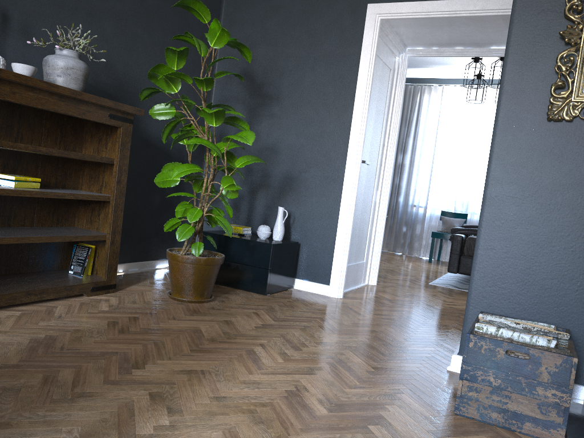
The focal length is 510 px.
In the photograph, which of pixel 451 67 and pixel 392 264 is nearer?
pixel 392 264

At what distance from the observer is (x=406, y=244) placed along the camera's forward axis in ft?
27.4

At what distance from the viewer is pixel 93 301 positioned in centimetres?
295

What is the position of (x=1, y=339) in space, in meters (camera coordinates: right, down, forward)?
(-1.24, 0.48, 2.16)

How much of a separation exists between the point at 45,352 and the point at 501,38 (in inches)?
156

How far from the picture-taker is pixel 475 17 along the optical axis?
3732mm

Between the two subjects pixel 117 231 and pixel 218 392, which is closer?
pixel 218 392

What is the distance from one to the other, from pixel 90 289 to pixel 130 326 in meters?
0.63

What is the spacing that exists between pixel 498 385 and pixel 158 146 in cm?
305

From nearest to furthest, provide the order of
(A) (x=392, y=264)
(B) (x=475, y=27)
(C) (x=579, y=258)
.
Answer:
(C) (x=579, y=258) < (B) (x=475, y=27) < (A) (x=392, y=264)

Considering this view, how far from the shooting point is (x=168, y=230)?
3324 millimetres

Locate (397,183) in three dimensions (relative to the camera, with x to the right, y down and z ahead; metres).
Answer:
(1.76, -0.73, 8.43)

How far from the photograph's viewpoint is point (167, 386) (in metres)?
1.89

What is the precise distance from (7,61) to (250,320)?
2.00 meters

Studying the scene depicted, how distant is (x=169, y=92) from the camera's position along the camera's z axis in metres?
3.24

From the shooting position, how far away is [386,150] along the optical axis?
4714mm

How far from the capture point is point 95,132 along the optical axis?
325cm

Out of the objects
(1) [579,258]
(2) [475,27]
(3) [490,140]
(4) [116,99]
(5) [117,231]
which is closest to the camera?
(1) [579,258]

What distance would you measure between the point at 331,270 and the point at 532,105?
2.07 m

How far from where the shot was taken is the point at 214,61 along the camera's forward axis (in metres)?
3.18

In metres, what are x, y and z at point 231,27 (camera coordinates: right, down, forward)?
(-0.53, -1.75, 4.44)

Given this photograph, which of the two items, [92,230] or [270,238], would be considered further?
[270,238]

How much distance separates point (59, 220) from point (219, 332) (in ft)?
4.48
